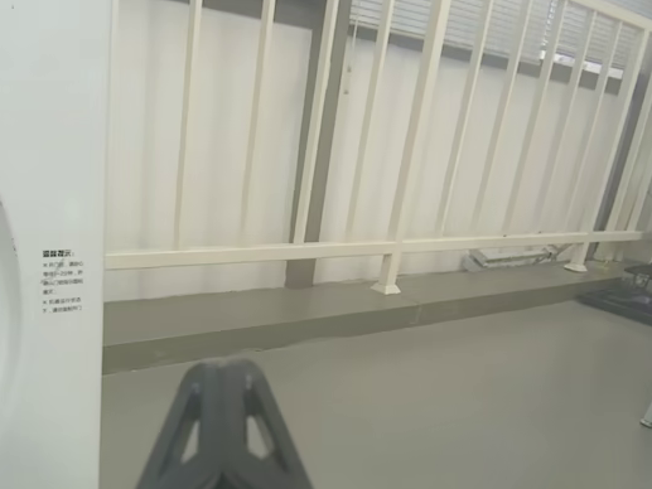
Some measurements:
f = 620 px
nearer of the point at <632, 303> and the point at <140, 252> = The point at <140, 252>.
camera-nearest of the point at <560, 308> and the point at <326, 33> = The point at <326, 33>.
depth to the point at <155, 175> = 1.39 m.
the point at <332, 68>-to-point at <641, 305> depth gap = 0.67 m.
